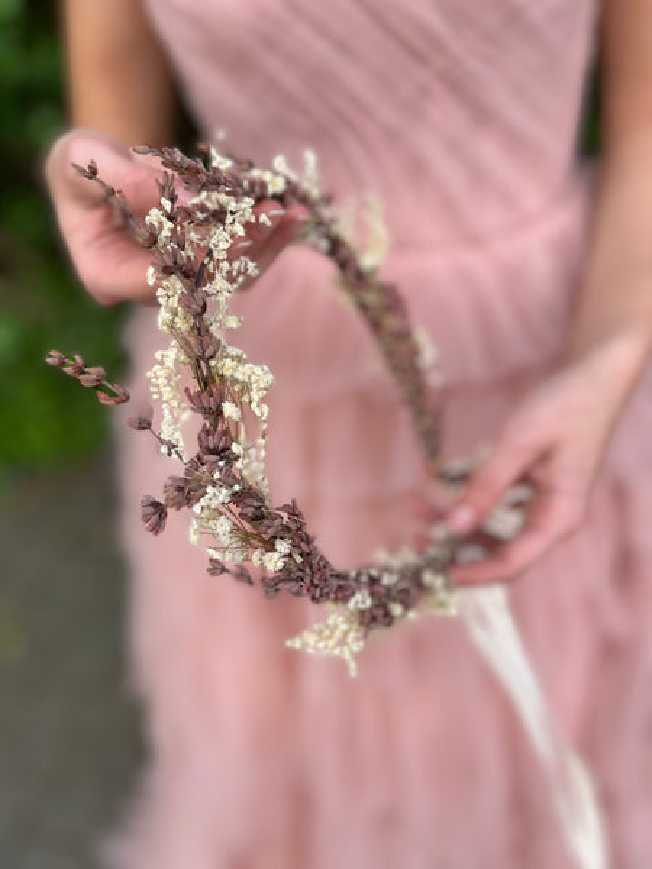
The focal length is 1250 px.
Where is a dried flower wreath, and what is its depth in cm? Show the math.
Location: (239, 443)
Endpoints: (94, 165), (581, 866)
Apparent span = sqrt((581 - 94)^2 + (866 - 165)^2) = 854 px
Physical span ≈ 33.0 cm
Depth = focal length * physical span / apparent span = 1250 * 33.0 / 854 = 48.3 cm
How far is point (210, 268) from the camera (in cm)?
47.8
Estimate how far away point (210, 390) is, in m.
0.46
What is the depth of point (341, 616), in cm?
54.9
